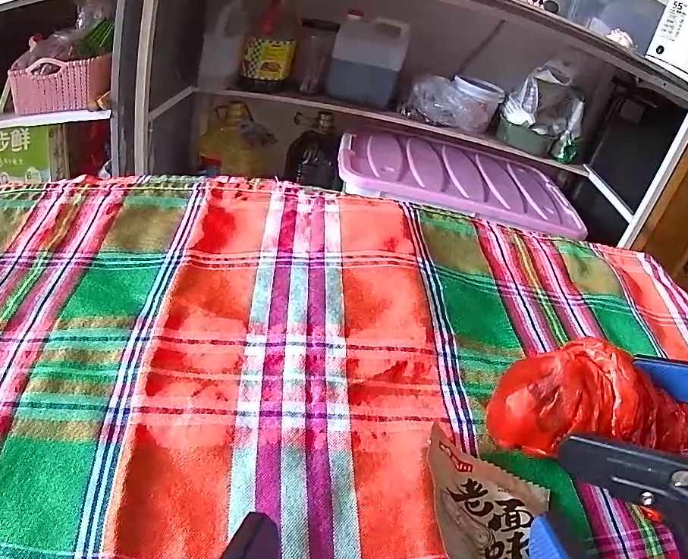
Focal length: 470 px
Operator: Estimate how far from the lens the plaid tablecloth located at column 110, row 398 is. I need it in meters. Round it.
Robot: Around 0.16 meters.
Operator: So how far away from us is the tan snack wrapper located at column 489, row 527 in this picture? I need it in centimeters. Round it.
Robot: About 13 centimeters from the camera.
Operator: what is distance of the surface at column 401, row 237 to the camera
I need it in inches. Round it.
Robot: It's about 11 inches away.
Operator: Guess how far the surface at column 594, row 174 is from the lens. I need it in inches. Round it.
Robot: About 41 inches from the camera.
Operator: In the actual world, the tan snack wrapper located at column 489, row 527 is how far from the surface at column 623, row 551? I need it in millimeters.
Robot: My estimate is 69 millimeters.
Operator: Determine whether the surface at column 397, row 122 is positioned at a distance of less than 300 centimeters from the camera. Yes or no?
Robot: yes
